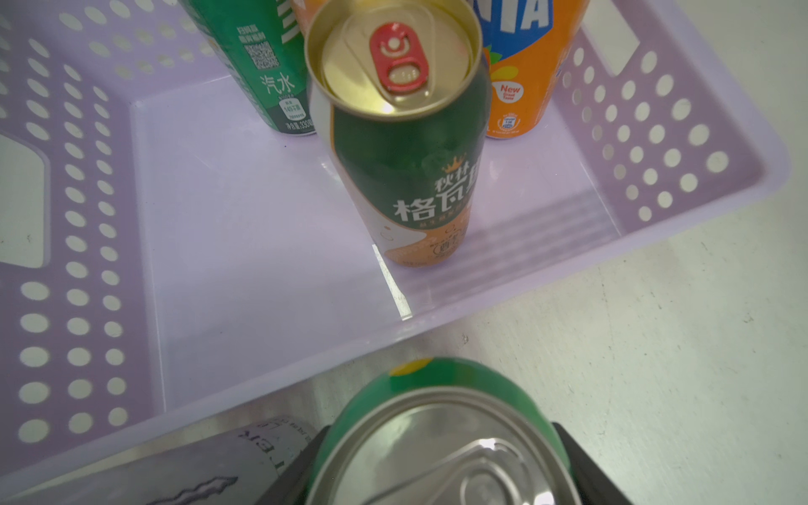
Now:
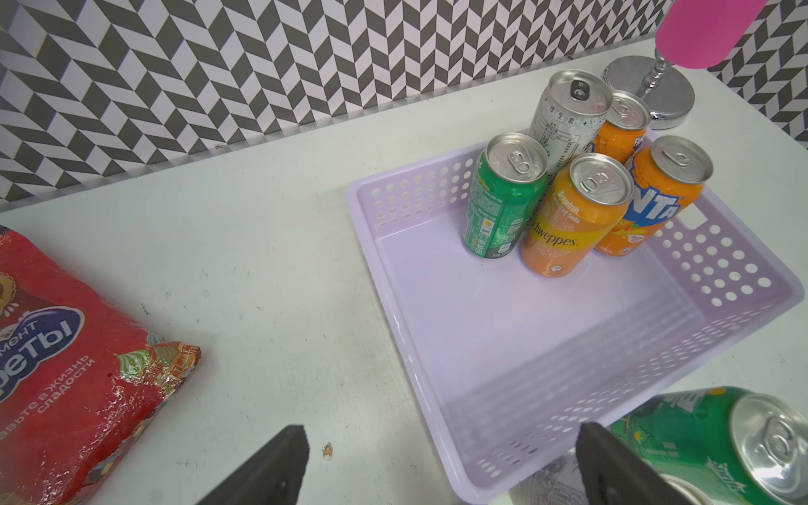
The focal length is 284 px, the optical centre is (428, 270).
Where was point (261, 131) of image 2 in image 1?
out of view
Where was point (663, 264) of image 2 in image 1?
[579, 155]
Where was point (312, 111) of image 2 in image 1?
out of view
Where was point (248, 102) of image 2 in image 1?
out of view
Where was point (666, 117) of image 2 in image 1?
out of view
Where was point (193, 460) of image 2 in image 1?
out of view
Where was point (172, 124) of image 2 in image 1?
out of view
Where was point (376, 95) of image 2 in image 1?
out of view
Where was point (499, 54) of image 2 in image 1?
out of view
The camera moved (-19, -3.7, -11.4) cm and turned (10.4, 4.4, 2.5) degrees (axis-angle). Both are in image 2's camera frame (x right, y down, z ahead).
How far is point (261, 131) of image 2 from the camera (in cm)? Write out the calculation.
Match in image 1: out of view, so can't triangulate
Estimated depth ≈ 40.9 cm
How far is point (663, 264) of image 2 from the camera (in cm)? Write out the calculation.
Match in image 1: (579, 155)
Lens distortion: small
Without the rotation = (579, 155) rotated by (-10.4, -4.4, -2.5) degrees = (541, 209)
Shift in x = 541 - 663 = -122 px
Pixels from centre = 541 - 428 = 113 px
Depth = (focal length * move right - pixels from centre * move ahead) / shift = (284 * (-19) - 113 * (-11.4)) / (-122) = (-5396 - (-1288.2)) / (-122) = -4107.8 / (-122) = 33.7 cm
